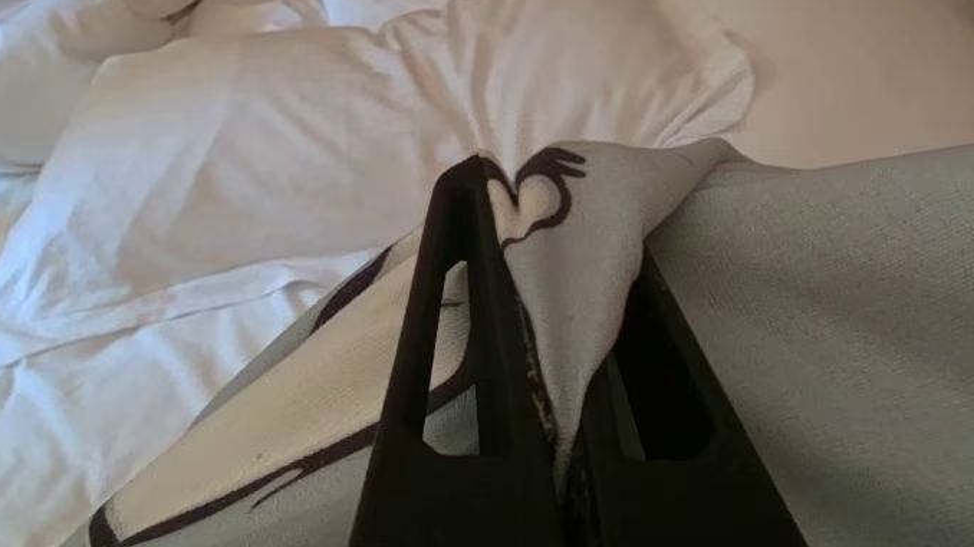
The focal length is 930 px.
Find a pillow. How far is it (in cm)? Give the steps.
Location: (256, 151)
Edge pixels: (19, 221), (730, 44)
Span in pixels = √((730 − 19)² + (221 − 44)²) = 733 px
Real span ≈ 73.8 cm
Distance from the camera = focal length × real span / span in pixels = 930 × 73.8 / 733 = 93.6 cm
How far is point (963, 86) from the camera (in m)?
0.79
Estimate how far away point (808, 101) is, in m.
0.78
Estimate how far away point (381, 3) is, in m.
1.30
